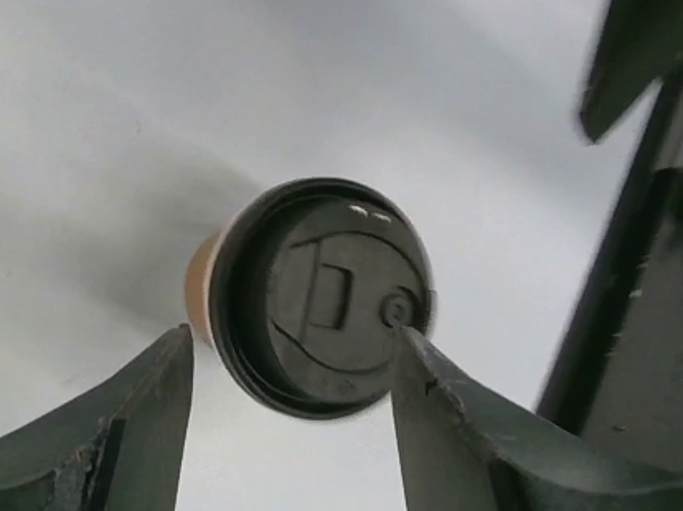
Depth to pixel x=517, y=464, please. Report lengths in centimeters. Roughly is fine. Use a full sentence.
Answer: Pixel x=517, y=464 appears at a camera distance of 7 cm.
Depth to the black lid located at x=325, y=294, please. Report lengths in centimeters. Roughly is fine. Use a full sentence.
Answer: The black lid located at x=325, y=294 appears at a camera distance of 22 cm.
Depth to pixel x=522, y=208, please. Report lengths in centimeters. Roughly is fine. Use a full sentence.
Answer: Pixel x=522, y=208 appears at a camera distance of 41 cm.
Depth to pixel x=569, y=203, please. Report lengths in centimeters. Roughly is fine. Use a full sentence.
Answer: Pixel x=569, y=203 appears at a camera distance of 42 cm.
